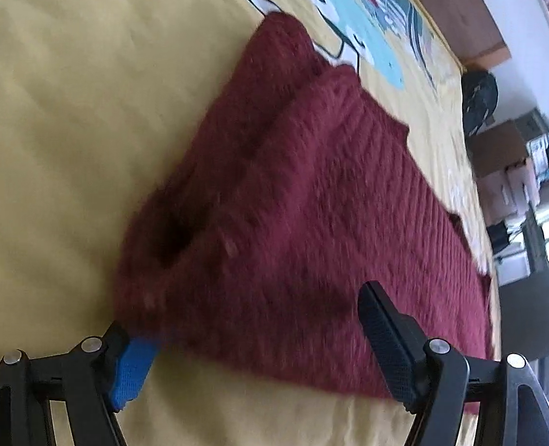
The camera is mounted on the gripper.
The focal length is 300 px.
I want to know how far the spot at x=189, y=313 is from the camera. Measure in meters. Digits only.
0.096

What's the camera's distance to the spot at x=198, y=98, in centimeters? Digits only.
16.6

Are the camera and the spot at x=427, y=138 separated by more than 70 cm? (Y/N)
N.

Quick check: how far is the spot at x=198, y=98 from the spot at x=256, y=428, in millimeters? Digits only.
194

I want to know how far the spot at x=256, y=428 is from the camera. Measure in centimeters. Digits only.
13.6

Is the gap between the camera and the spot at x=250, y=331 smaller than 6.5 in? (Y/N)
Y.

